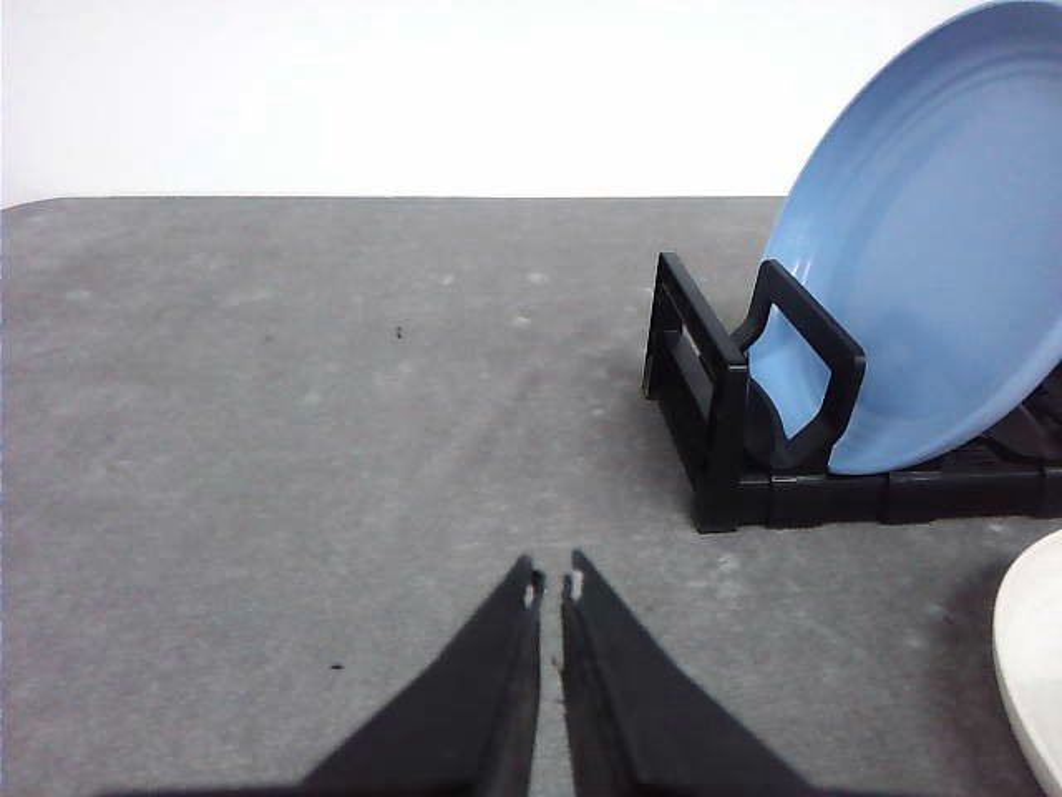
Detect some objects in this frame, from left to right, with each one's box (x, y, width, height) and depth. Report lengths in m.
1. black dish rack: [642, 252, 420, 281]; 0.302 m
2. blue plate: [750, 2, 312, 471]; 0.336 m

